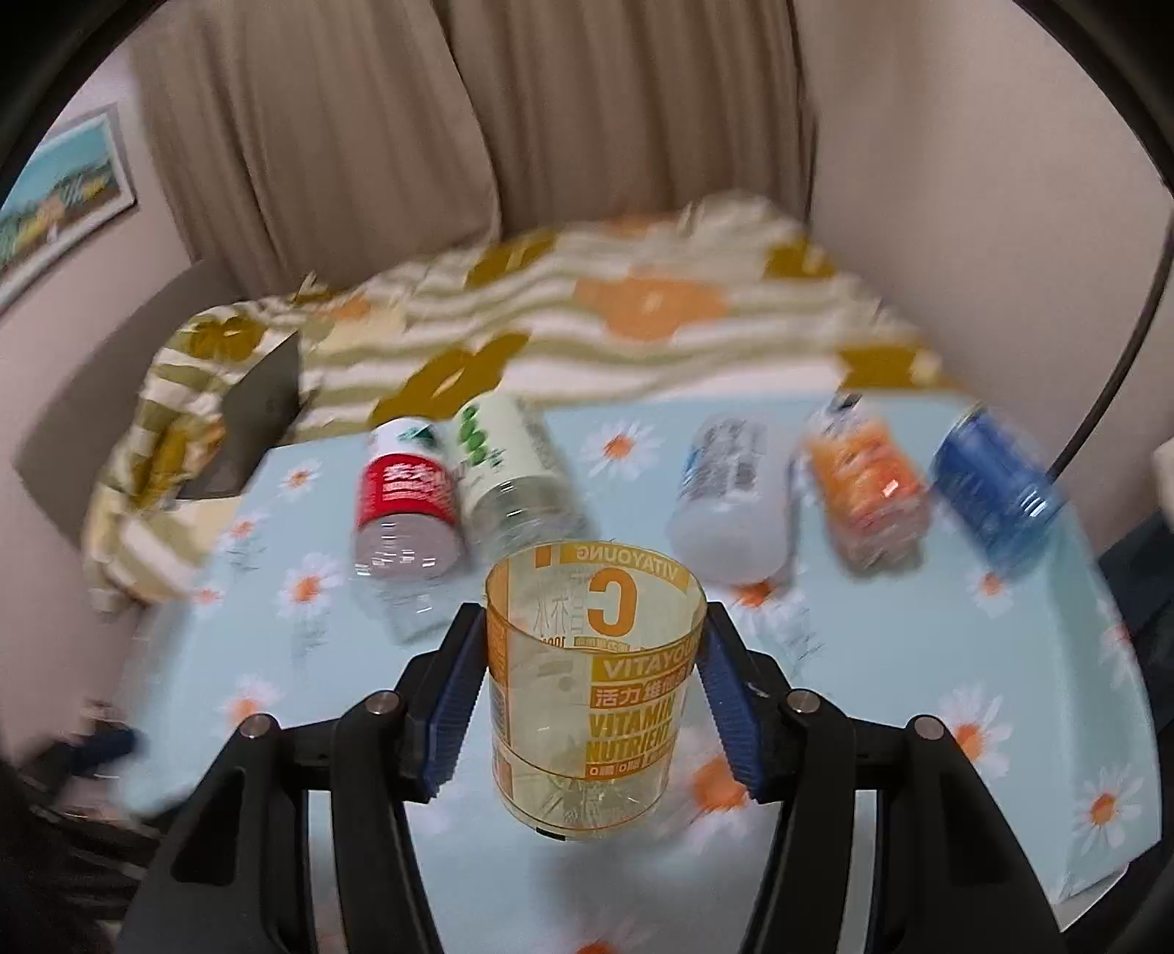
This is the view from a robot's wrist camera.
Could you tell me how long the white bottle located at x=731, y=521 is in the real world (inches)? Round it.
4

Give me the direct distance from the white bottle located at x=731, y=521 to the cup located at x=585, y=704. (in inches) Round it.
5

